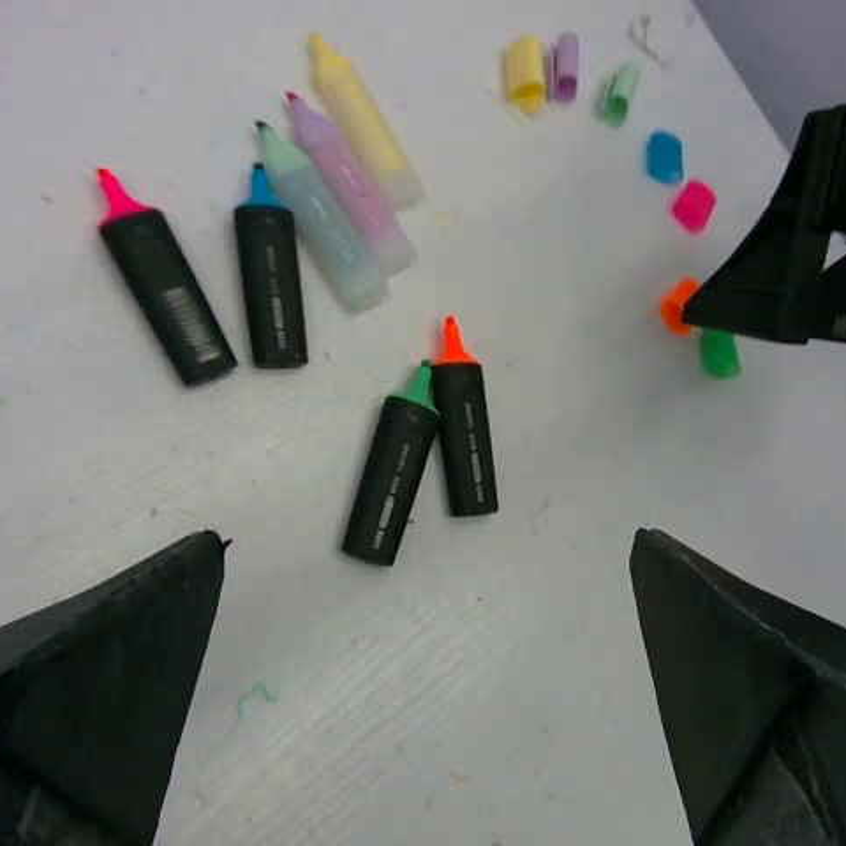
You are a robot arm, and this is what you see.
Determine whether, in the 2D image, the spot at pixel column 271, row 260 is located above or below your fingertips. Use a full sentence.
The spot at pixel column 271, row 260 appears above the fingertips in the 2D image.

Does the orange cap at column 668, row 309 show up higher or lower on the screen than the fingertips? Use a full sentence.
The orange cap at column 668, row 309 is higher in the photo.

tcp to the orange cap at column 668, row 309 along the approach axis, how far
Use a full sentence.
Along where the gripper points, the separation between its tips and the orange cap at column 668, row 309 is 26.6 cm.

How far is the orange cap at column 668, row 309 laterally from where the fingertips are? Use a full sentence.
Lining my fingers up with the orange cap at column 668, row 309 takes a sideways move of 13.4 cm right.

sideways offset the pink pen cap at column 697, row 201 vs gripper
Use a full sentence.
With respect to the gripper tips, the lateral displacement of the pink pen cap at column 697, row 201 is 16.2 cm right.

